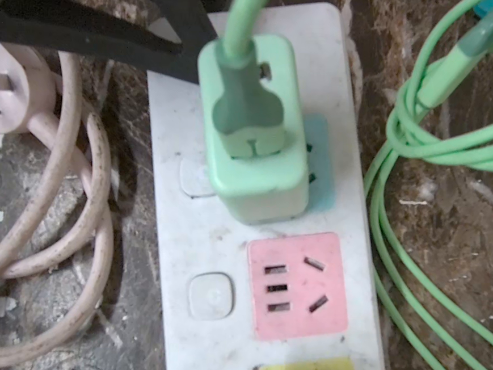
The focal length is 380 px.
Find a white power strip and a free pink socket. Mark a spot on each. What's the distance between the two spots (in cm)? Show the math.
White power strip: at (214, 348), depth ≈ 13.5 cm
Free pink socket: at (297, 273), depth ≈ 13.8 cm
Difference across the image ≈ 3.8 cm
Depth difference = 13.8 - 13.5 = 0.3 cm
Total distance = sqrt(difference across the image^2 + depth difference^2) = sqrt(3.8^2 + 0.3^2) = 3.8 cm
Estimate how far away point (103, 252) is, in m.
0.161
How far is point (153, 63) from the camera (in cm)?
13.2
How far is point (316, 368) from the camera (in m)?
0.134
